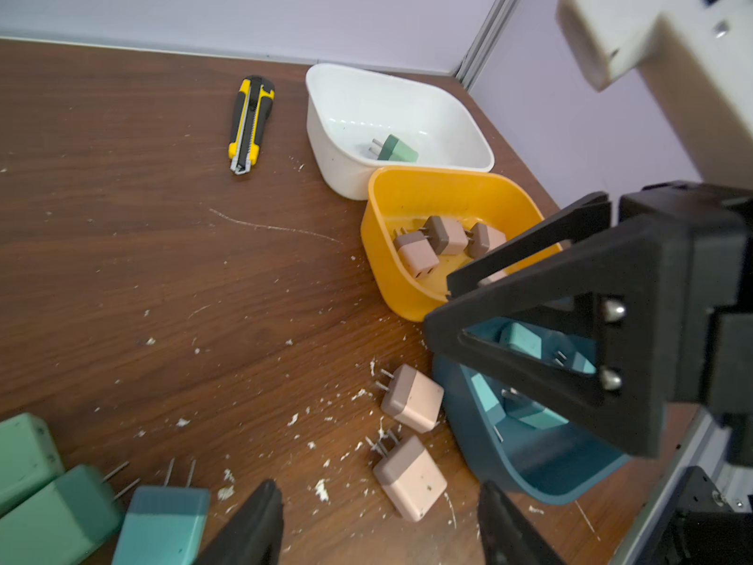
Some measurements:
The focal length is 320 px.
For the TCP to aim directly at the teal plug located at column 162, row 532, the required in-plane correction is 12.3 centimetres left and 10.4 centimetres down.
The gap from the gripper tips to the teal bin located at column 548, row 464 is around 29.0 centimetres.
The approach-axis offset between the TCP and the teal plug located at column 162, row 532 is 4.7 centimetres.
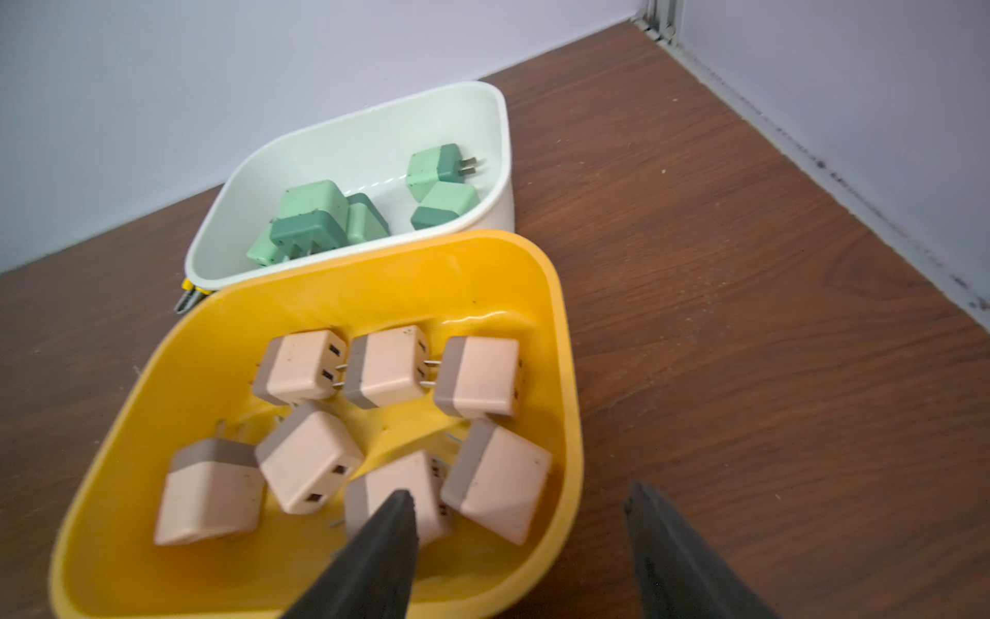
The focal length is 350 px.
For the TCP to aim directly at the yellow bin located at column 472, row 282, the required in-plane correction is 2.5 centimetres left and 0.5 centimetres up.
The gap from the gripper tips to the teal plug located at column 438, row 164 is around 28.2 centimetres.
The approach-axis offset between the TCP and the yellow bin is 14.2 centimetres.
